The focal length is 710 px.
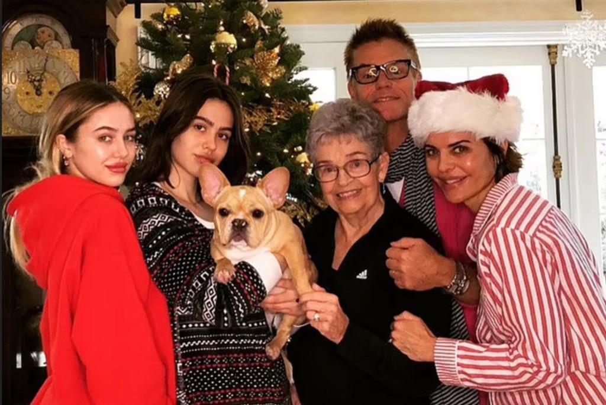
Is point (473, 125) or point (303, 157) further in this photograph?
point (303, 157)

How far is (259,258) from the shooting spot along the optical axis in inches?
71.5

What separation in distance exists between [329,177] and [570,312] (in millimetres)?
689

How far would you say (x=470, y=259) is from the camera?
2.05 meters

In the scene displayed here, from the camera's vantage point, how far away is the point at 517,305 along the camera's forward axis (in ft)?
5.18

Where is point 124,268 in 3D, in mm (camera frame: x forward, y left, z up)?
(1603, 403, -148)

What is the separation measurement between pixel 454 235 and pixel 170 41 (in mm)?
1864

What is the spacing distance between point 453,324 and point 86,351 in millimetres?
987

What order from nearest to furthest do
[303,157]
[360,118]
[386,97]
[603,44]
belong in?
[360,118], [386,97], [303,157], [603,44]

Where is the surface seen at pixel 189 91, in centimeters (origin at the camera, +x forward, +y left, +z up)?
(189, 30, 30)

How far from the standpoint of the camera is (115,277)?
5.23 feet

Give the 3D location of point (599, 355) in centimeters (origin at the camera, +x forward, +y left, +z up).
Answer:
(157, -66, -34)

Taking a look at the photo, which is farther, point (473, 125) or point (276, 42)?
point (276, 42)

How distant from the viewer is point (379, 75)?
244 centimetres

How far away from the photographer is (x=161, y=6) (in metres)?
4.29

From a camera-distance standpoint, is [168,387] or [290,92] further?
[290,92]

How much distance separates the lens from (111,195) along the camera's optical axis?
171 cm

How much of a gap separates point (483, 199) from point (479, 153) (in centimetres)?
12

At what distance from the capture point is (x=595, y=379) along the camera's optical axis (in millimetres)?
1599

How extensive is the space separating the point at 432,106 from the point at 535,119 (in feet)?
10.0

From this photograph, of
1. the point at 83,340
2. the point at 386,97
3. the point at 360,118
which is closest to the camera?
the point at 83,340

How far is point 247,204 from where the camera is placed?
1866mm

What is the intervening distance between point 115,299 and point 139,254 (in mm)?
124
